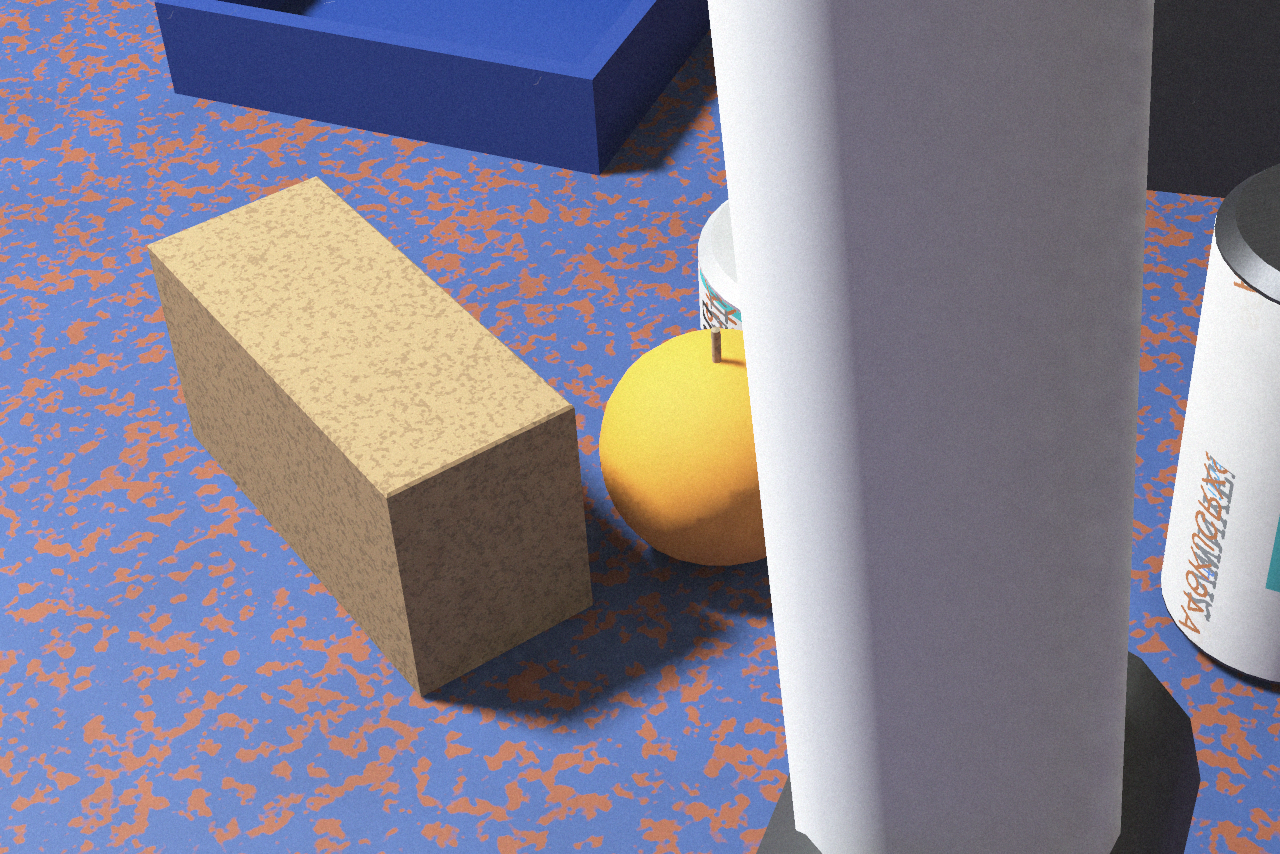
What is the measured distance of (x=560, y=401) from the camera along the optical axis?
1.719 feet

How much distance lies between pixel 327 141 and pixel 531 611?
26.2cm

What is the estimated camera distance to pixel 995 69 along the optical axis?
0.242 meters

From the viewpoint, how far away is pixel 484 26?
2.634 ft

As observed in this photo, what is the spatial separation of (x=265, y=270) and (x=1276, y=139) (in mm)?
327

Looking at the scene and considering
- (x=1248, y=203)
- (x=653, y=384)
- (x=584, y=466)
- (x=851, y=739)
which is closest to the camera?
(x=851, y=739)

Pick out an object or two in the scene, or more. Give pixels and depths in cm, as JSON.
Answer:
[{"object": "box", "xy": [378, 430], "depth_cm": 51.9}]

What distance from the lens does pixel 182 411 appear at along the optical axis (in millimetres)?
641

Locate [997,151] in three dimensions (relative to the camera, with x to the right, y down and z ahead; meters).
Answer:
(0.042, -0.032, 0.249)

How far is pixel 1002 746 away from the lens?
1.029ft

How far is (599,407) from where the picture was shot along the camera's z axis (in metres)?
0.632

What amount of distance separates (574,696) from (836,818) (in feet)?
0.700

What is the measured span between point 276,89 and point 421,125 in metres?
0.058

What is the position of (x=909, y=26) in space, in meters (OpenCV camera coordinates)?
(0.030, -0.045, 0.239)

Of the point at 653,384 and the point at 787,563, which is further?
the point at 653,384

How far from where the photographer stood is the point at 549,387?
0.528m

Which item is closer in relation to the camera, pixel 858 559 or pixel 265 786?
pixel 858 559

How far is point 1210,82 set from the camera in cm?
67.3
